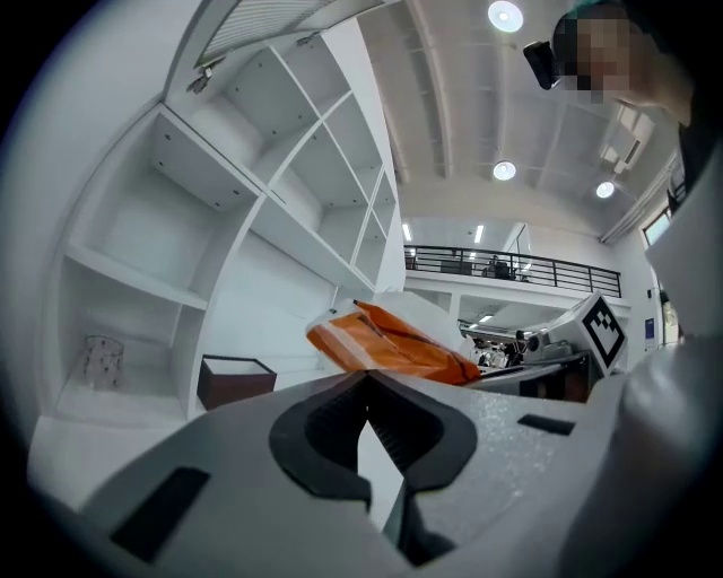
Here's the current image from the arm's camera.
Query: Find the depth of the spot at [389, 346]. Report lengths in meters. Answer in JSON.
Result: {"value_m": 0.12}
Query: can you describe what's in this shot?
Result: A wrist or hand-held gripper with black fingers is in front of white shelving holding a clear container and a dark brown box, with an orange and clear package just beyond the fingers, a person with a blurred face at the upper right, and a railed balcony in the background.
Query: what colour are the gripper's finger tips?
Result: The gripper's finger tips are black.
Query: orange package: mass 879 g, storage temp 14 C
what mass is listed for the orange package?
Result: 879 g
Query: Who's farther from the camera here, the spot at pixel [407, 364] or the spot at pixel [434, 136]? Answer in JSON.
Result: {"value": "spot at pixel [434, 136]"}
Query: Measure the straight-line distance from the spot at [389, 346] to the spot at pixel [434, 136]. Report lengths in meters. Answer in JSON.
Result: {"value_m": 5.95}
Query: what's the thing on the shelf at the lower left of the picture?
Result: It's a clear, glass-like container with a pattern on it.
